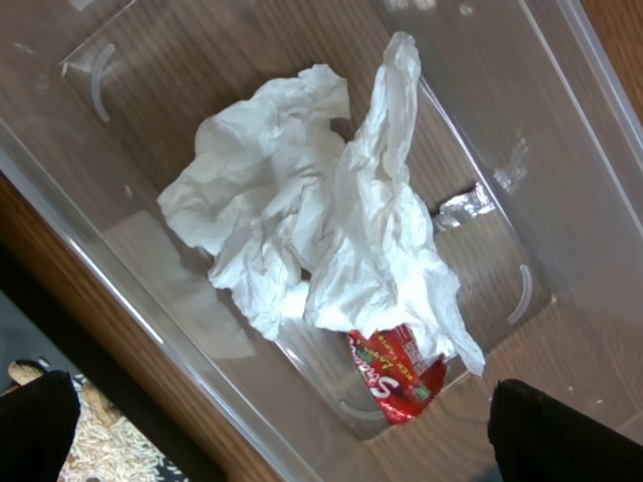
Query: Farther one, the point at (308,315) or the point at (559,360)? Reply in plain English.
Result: It would be the point at (559,360).
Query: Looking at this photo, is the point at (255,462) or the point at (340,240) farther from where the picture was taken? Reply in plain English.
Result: I'd go with the point at (255,462).
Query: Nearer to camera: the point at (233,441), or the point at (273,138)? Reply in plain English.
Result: The closer one is the point at (273,138).
